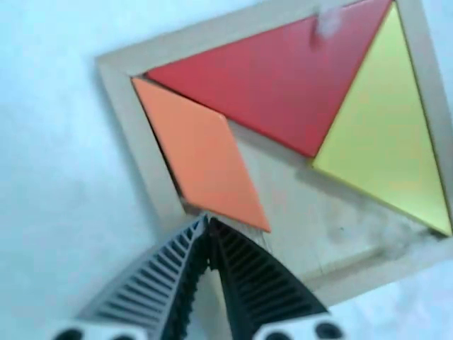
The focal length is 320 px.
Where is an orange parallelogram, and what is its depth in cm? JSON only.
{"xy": [205, 159], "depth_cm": 11.7}
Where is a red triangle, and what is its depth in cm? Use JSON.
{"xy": [282, 78], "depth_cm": 11.6}
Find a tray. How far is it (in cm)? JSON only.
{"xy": [121, 105], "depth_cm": 11.1}
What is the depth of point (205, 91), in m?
0.114
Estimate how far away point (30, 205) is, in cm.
11.8
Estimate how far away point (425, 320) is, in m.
0.143
